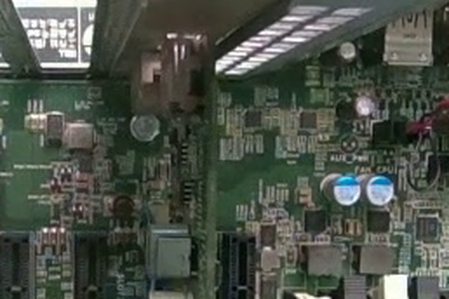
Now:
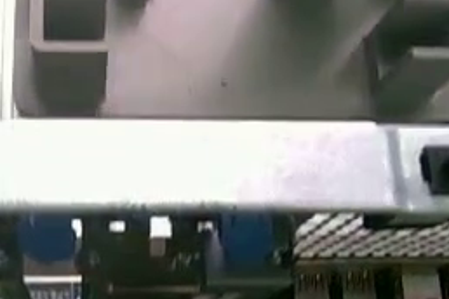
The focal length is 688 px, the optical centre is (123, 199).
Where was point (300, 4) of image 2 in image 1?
out of view
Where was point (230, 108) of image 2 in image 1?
out of view
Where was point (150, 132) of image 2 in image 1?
out of view
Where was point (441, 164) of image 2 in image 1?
out of view
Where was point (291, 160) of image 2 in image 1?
out of view
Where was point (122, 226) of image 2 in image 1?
out of view
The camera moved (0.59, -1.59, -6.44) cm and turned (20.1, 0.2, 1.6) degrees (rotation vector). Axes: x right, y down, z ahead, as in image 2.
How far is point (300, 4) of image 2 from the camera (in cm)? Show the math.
Same point in image 1: out of view, so can't triangulate
Estimated depth ≈ 31.8 cm
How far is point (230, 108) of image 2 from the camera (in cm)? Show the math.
Same point in image 1: out of view, so can't triangulate
Estimated depth ≈ 30.2 cm
